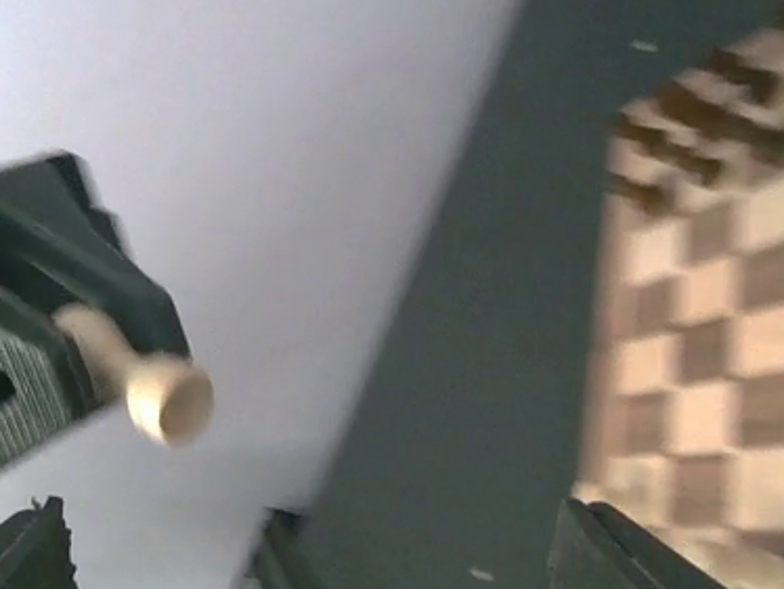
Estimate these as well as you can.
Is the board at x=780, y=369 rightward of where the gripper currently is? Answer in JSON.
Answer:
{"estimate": true}
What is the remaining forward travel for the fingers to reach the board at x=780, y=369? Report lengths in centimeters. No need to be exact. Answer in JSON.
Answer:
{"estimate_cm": 19}
